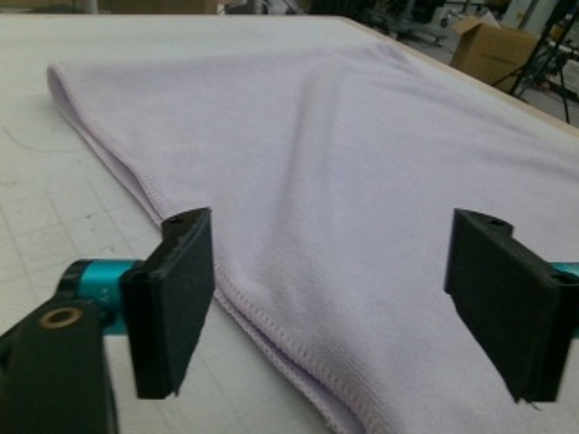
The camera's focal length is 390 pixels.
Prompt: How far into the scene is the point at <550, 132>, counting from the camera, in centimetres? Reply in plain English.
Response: Depth: 40.3 cm.

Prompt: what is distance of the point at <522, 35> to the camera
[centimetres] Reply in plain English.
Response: Maybe 238.3 cm.

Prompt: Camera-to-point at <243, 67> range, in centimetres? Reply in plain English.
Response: The depth is 36.9 cm.

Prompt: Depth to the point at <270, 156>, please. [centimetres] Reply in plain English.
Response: About 26.1 cm from the camera.

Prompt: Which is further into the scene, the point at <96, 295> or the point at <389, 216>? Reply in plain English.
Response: The point at <389, 216> is deeper.

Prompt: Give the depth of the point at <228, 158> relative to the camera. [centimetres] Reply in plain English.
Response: Looks like 24.9 cm.

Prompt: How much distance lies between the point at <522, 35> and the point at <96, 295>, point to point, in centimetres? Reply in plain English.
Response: Around 296.1 cm.

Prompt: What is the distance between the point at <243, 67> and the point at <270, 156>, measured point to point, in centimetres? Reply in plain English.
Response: Looks like 15.0 cm.

